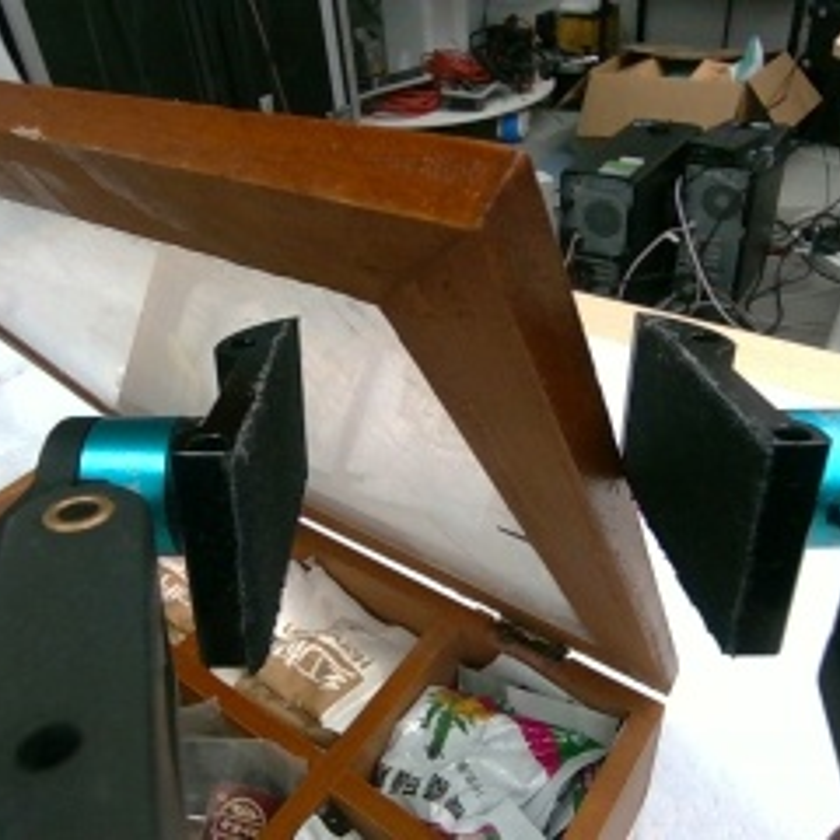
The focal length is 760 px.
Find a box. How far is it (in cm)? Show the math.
Pixel: (666, 82)
Edge pixels: (587, 92), (807, 80)
Size in the image = sqrt((807 - 587)^2 + (92 - 80)^2) = 220 px
Physical size: about 67.5 cm
Distance from the camera = focal length * physical size / size in the image = 760 * 67.5 / 220 = 233.2 cm
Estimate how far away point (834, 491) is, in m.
0.083
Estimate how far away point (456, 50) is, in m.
3.053
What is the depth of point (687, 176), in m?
1.620
